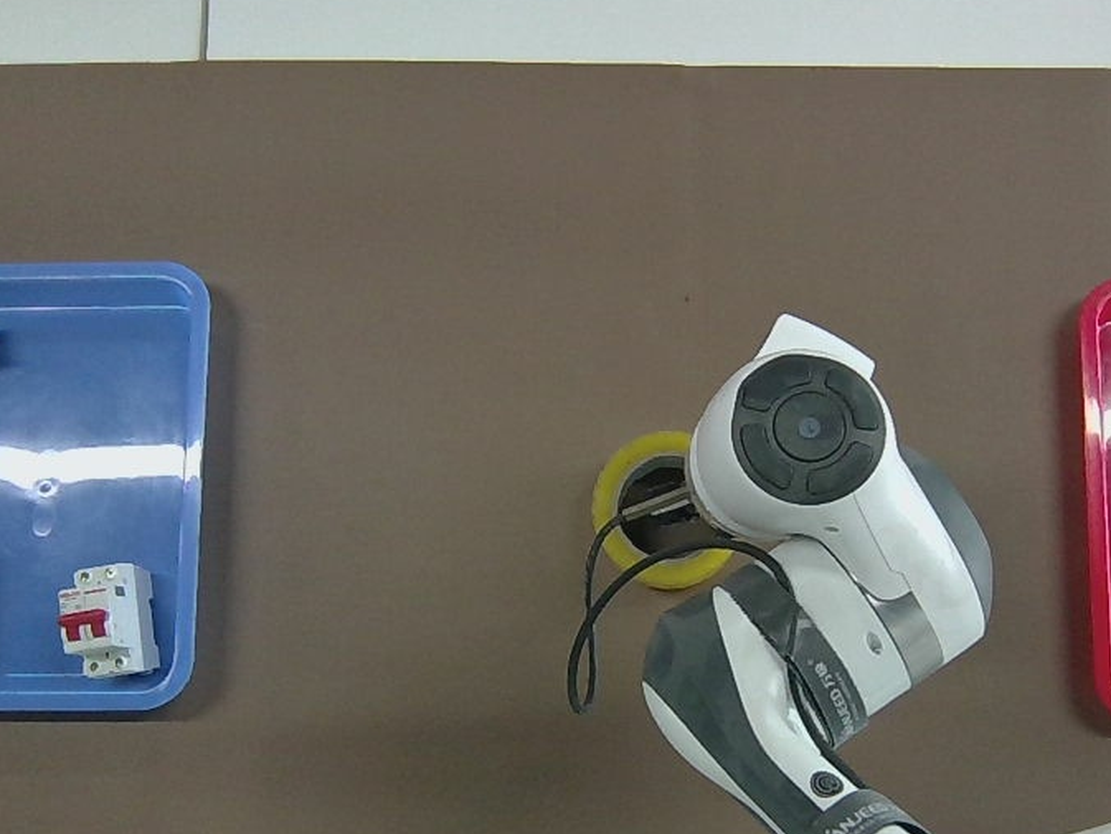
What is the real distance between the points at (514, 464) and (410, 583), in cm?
11.9
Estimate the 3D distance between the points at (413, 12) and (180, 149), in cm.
21.5
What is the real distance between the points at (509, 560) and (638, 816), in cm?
21.4
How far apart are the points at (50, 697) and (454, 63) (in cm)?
57.0
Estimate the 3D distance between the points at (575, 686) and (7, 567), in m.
0.43
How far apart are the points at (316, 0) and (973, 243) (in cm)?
56.0
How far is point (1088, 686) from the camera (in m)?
0.84
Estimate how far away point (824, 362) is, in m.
0.51
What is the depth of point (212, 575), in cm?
83.9
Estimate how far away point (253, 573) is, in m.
0.85
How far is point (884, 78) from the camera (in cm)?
89.7
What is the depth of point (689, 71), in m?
0.89
